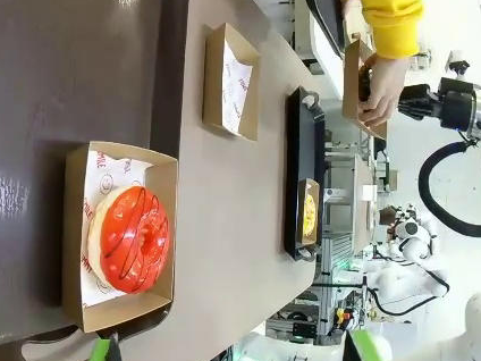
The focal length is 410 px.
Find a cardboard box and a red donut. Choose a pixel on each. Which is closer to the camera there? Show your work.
Cardboard box: pixel (307, 186), depth ≈ 89.2 cm
Red donut: pixel (129, 238), depth ≈ 32.8 cm
Compare the depths: 32.8 < 89.2
Answer: red donut
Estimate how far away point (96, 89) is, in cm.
33.6
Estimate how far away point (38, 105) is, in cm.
27.8
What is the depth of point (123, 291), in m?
0.34
